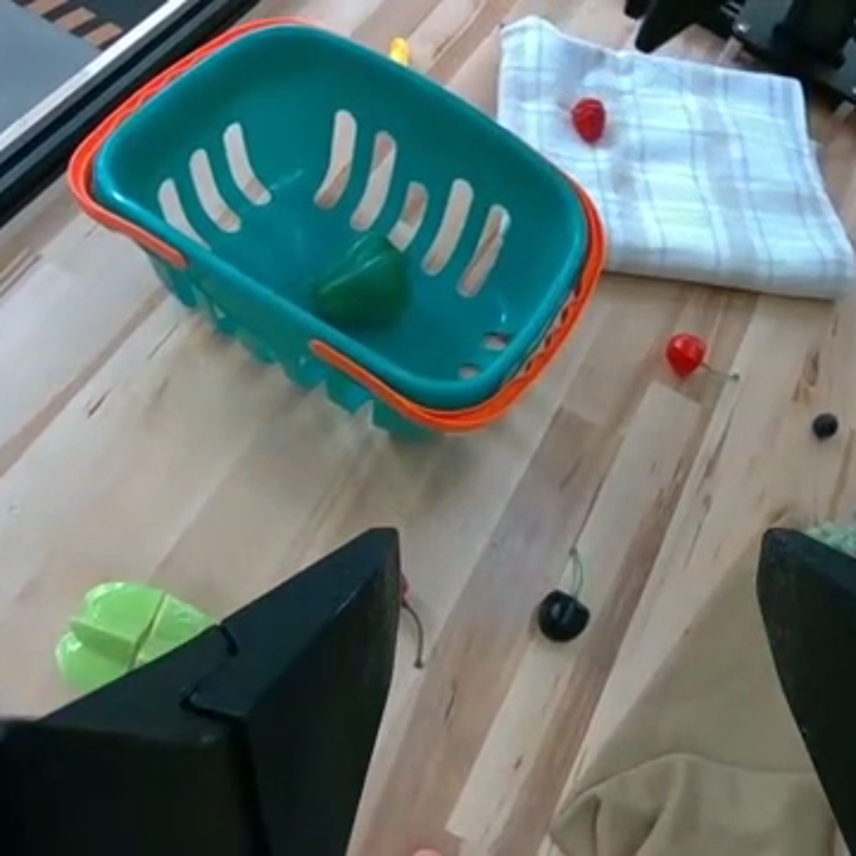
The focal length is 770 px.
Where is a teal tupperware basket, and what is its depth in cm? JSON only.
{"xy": [291, 146], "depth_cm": 44.3}
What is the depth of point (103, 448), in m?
0.388
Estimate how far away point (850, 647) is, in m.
0.084
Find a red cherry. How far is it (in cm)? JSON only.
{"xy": [688, 345], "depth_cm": 48.7}
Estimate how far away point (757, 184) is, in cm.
54.8
